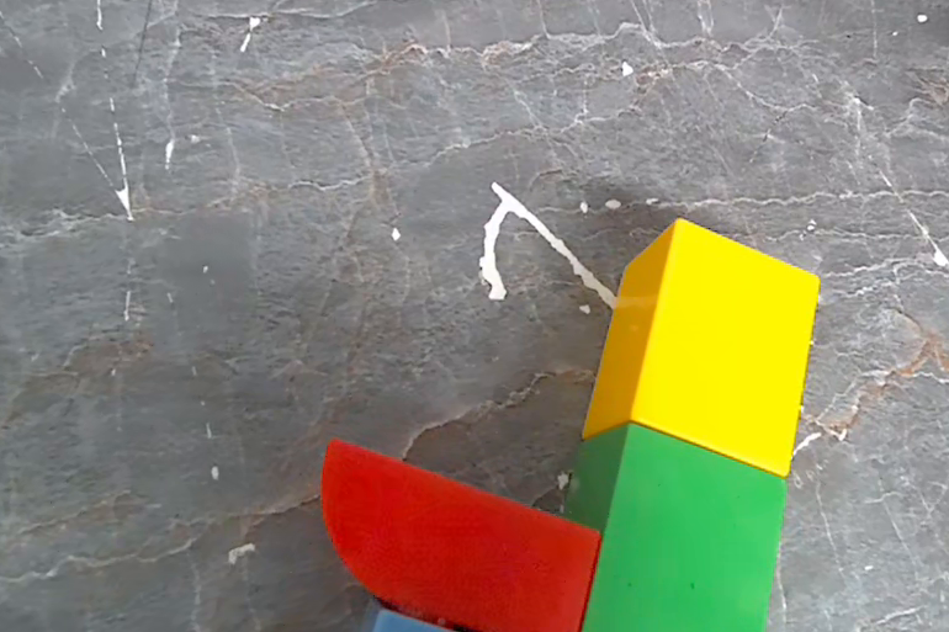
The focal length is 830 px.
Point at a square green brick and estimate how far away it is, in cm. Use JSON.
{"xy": [687, 510], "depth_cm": 14.4}
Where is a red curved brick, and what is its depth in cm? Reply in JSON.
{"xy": [456, 556], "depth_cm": 13.2}
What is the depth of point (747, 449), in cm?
15.0
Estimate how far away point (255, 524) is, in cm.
15.4
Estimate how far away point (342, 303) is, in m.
0.170
